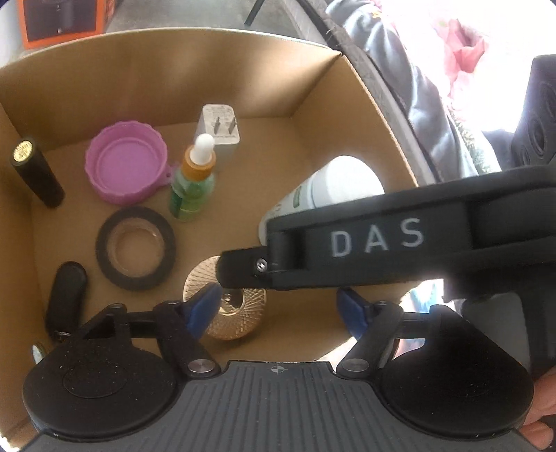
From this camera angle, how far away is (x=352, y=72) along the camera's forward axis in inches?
7.89

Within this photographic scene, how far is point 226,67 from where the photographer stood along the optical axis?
18.0 cm

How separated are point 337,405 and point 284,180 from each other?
231 mm

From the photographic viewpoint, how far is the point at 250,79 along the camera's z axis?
0.20 meters

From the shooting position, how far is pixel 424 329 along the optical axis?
8.0cm

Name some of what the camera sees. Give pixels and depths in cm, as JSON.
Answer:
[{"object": "black key fob", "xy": [66, 299], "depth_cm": 13.5}]

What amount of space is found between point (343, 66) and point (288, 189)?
135 mm

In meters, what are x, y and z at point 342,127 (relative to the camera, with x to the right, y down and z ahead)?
(0.060, -0.098, 0.231)

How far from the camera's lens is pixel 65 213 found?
0.521ft

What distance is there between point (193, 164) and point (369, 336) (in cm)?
12.4

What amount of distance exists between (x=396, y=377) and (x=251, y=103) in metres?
0.26

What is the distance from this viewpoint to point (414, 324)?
8.4 cm

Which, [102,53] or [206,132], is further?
[206,132]

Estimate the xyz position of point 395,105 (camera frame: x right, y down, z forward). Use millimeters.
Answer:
(235, -251, 450)

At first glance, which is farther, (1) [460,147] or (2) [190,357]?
(1) [460,147]

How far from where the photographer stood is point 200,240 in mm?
207

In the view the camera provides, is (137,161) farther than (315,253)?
Yes

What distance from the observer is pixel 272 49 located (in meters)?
0.18
